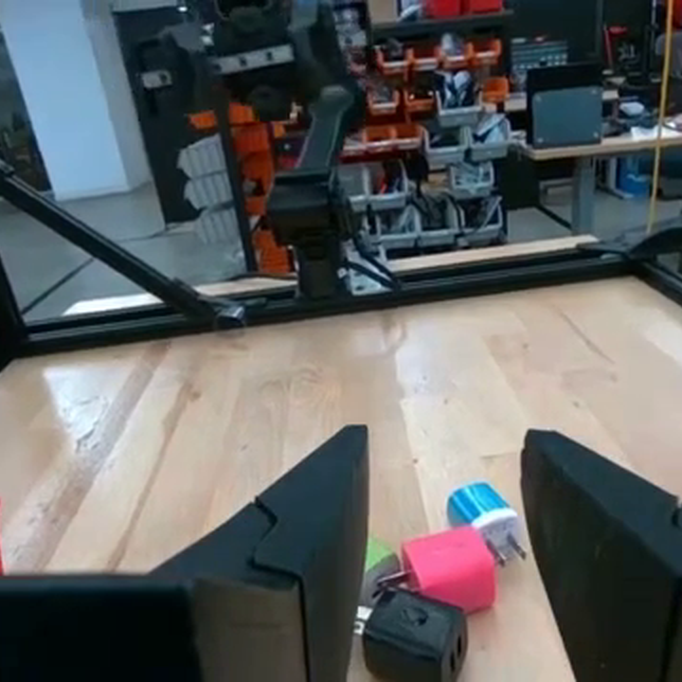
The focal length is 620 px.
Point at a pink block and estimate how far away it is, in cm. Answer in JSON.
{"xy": [446, 557], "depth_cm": 29.9}
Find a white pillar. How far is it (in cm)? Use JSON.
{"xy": [59, 31], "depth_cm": 412.2}
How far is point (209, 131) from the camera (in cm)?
259.8
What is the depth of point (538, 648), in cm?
27.9
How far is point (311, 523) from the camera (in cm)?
7.0
